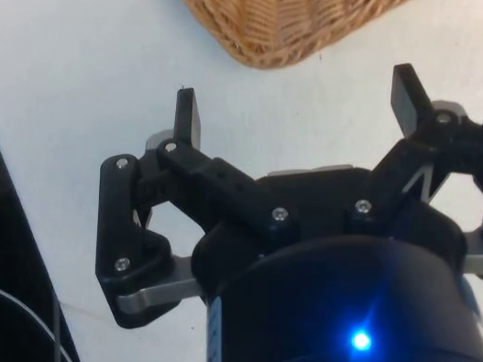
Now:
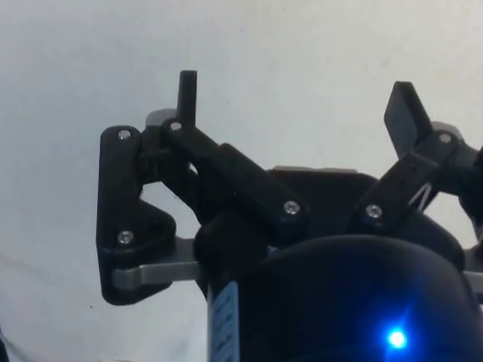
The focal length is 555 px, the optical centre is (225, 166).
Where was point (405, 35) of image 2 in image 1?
[472, 108]
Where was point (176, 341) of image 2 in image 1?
out of view
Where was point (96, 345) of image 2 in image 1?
out of view
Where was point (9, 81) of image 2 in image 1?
[77, 163]
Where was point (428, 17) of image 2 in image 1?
out of view
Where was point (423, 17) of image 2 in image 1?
out of view
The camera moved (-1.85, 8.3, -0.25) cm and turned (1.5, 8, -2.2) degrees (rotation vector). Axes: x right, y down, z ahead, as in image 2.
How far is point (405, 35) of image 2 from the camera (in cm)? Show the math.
Same point in image 1: (472, 108)
Lens distortion: small
Without the rotation = (472, 108) rotated by (-1.5, -8, 2.2) degrees = (385, 133)
Parallax in y = 133 - 35 = 98 px
Pixels from centre = 133 - 166 = -33 px
Depth = (focal length · move down - pixels from centre · move ahead) / parallax = (555 · 8.3 - (-33) · (-0.25)) / 98 = (4606.5 - 8.25) / 98 = 4598.25 / 98 = 46.9 cm
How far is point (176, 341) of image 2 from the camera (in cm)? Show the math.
Same point in image 1: out of view, so can't triangulate
Estimated depth ≈ 72.4 cm
